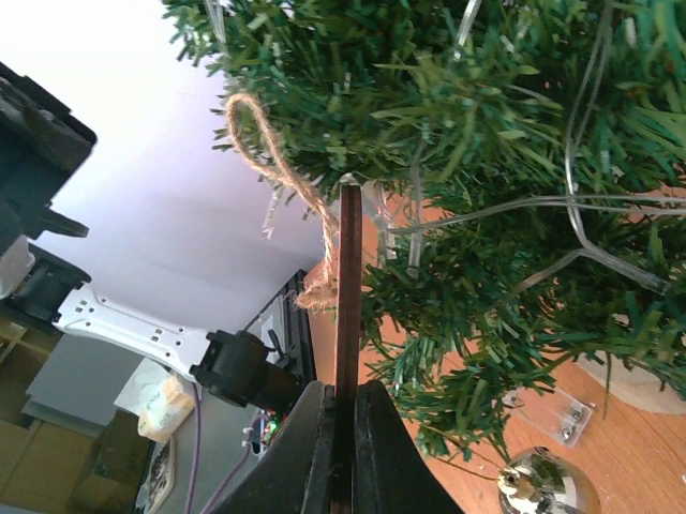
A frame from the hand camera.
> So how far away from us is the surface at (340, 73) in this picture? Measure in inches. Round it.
~6 inches
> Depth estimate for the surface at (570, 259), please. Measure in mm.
~130 millimeters
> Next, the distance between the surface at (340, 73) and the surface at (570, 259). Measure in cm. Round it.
~10 centimeters
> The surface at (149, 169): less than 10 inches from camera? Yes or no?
No
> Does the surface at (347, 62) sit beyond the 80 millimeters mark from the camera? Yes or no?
Yes
